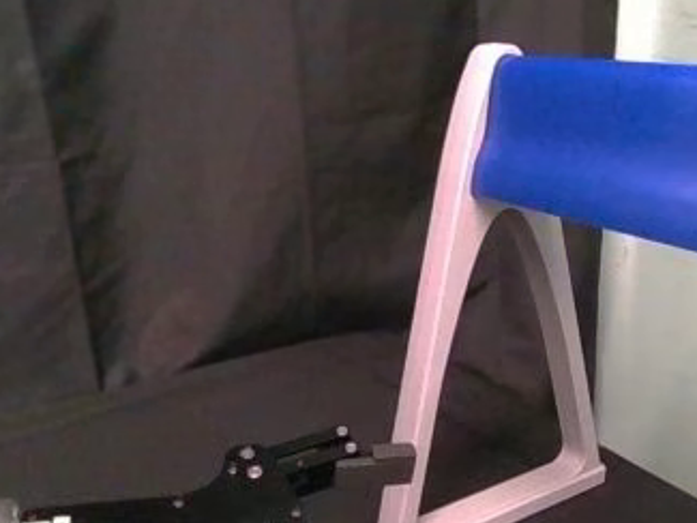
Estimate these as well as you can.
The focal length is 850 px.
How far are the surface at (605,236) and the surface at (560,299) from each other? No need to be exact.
50 centimetres
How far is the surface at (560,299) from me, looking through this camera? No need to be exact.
48 centimetres
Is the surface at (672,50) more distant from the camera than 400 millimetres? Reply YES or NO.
YES
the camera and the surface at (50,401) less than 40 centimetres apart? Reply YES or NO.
NO
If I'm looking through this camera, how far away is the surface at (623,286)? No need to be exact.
97 centimetres
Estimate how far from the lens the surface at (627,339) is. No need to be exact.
98 centimetres
